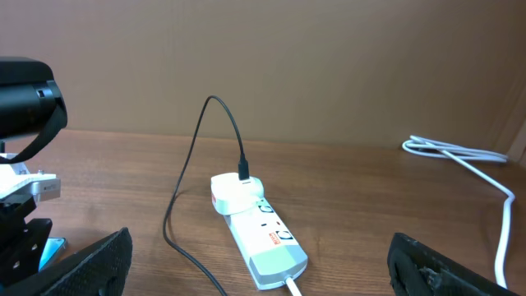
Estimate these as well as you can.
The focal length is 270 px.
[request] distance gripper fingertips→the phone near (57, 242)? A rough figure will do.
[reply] 341 mm
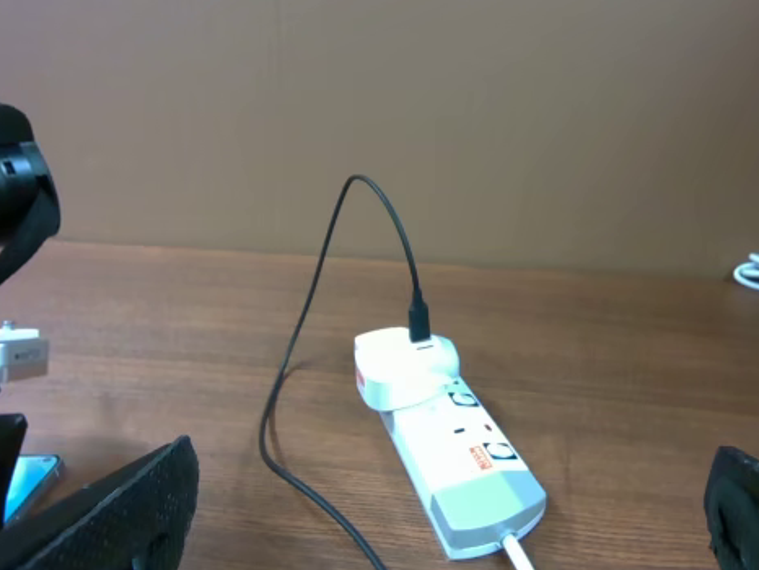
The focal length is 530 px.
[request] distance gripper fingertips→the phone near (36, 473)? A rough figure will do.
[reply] 343 mm
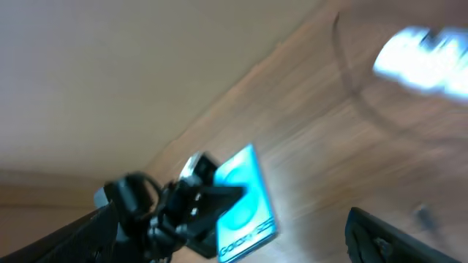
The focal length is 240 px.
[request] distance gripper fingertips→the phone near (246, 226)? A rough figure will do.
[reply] 150 mm
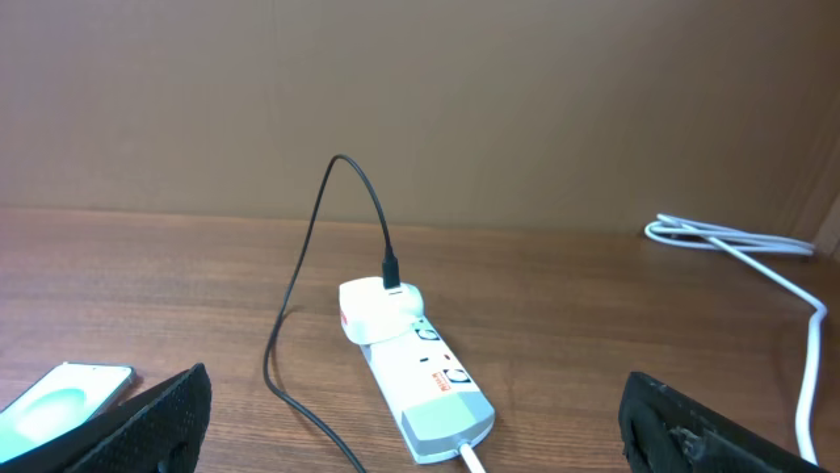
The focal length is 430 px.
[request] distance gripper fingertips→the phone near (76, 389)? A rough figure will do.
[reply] 352 mm
